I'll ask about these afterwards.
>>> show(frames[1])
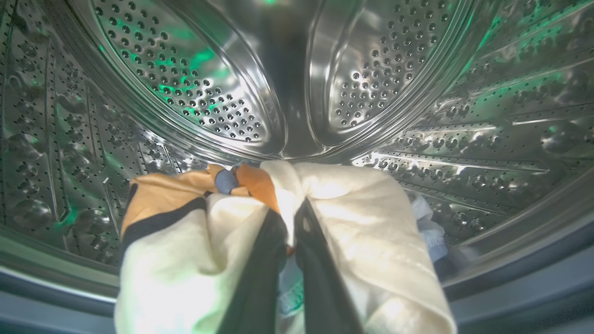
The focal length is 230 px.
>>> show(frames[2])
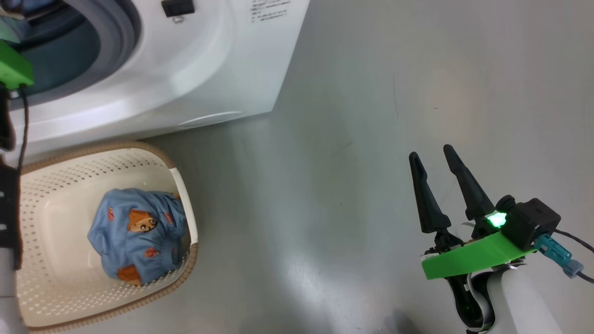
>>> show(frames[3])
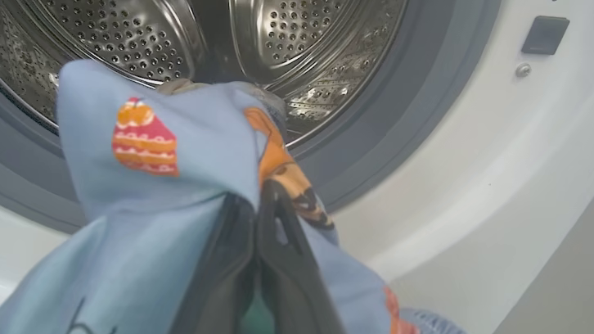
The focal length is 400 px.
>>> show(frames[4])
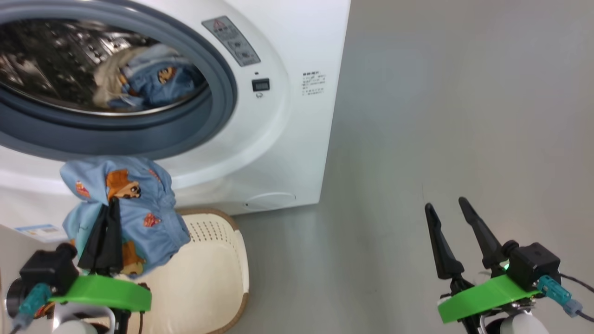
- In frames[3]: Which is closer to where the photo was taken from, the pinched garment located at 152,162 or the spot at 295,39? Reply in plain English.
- Between the pinched garment located at 152,162 and the spot at 295,39, the lens is nearest to the pinched garment located at 152,162.
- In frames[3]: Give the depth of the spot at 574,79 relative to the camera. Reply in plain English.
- The spot at 574,79 lies at roughly 247 millimeters from the camera.
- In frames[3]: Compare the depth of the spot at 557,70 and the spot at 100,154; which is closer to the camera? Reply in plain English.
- Comparing how far the spot at 557,70 and the spot at 100,154 are from the camera, the nearer is the spot at 100,154.
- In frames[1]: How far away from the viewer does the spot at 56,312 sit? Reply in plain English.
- The spot at 56,312 has a depth from the camera of 124 millimeters.
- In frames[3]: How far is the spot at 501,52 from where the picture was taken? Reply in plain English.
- The z-distance from the camera to the spot at 501,52 is 234 millimeters.
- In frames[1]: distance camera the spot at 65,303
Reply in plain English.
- The camera depth at the spot at 65,303 is 133 millimeters.
